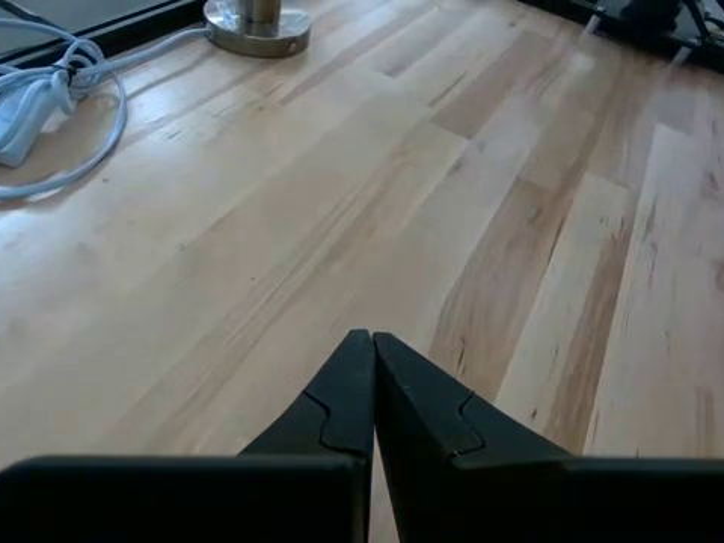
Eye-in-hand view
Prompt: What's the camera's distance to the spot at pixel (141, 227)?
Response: I'd say 10.6 in.

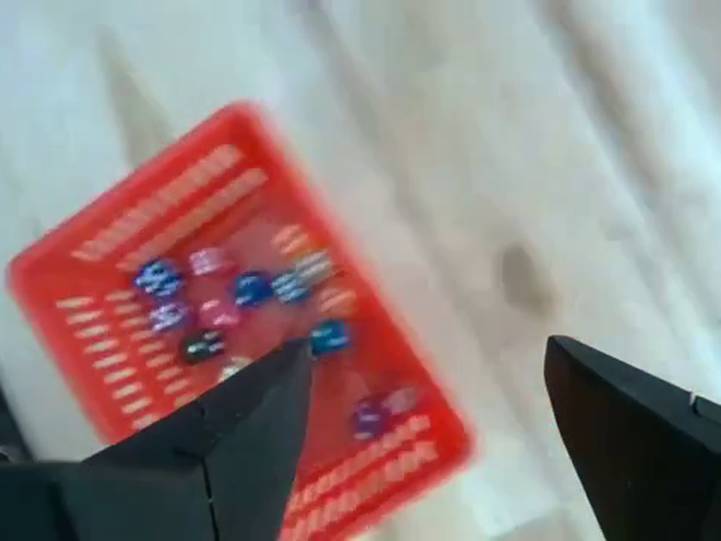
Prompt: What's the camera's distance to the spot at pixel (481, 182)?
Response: I'd say 8.9 in.

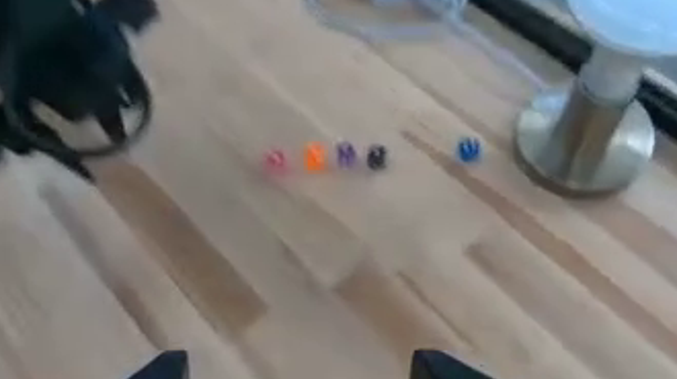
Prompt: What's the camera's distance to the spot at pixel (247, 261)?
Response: I'd say 20.7 in.

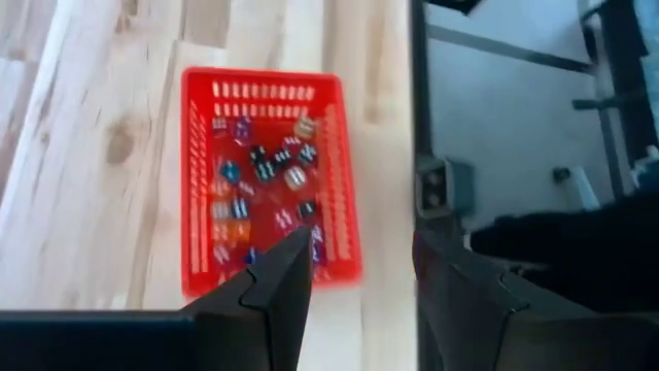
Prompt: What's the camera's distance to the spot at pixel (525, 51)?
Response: I'd say 64.8 in.

